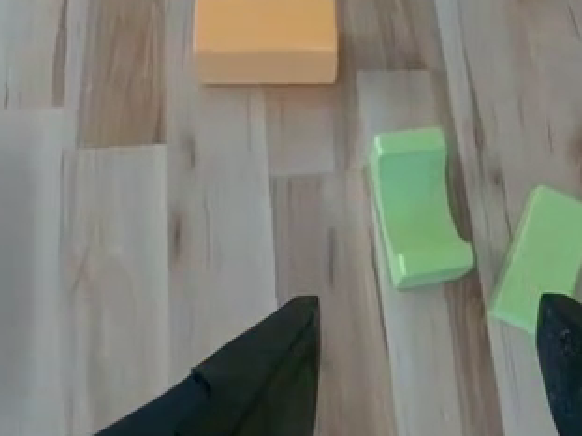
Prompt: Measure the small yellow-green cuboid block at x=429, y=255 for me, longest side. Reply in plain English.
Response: Estimated 0.063 metres.

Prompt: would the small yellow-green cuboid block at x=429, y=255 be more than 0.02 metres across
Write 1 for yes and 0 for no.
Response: 1

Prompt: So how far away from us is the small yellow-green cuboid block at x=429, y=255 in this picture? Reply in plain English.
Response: The small yellow-green cuboid block at x=429, y=255 sits about 0.238 metres away.

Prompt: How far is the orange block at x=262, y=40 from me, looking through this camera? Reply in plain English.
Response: Somewhere near 0.258 metres.

